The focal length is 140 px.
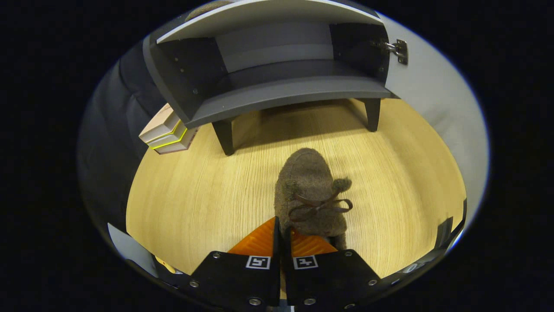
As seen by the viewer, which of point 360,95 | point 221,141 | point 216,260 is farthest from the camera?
point 221,141

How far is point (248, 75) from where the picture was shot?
0.882ft

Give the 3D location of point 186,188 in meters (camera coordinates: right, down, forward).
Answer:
(-0.212, 0.067, 0.259)

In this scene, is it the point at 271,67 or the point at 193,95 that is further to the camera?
the point at 271,67

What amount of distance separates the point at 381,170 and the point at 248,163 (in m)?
0.251

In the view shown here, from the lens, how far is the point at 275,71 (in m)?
0.255

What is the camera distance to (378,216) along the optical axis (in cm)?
16.4

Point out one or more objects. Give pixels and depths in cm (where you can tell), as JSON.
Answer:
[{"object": "pale wall", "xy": [458, 129]}, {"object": "metal hinge", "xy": [400, 50]}, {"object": "wooden floor", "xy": [194, 195], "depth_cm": 24.6}, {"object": "brown fuzzy shoe", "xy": [309, 190]}, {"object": "grey shoe cabinet", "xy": [277, 93], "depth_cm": 17.8}, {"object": "cabinet door", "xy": [428, 90]}]

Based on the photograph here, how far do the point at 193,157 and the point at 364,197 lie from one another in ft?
1.255

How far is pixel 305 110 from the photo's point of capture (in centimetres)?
34.3

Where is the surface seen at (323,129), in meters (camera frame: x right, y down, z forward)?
(0.091, -0.079, 0.289)

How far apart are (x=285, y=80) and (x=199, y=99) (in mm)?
155

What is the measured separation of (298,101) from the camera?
0.577ft

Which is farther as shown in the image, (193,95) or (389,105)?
(389,105)

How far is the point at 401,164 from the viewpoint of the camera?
203 millimetres

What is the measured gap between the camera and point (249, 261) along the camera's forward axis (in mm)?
61

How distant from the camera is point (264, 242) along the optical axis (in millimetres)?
93

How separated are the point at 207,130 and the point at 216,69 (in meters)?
0.205
